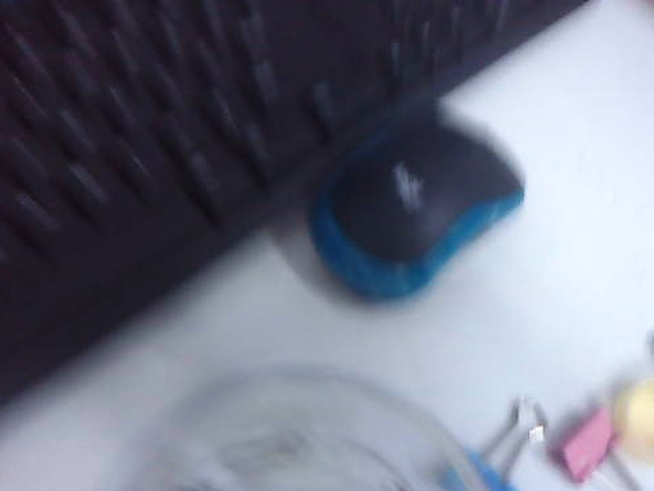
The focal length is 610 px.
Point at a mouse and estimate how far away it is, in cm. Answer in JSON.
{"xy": [414, 193], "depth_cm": 21.4}
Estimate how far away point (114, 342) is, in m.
0.213
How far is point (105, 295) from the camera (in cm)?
20.4
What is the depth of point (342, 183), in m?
0.225
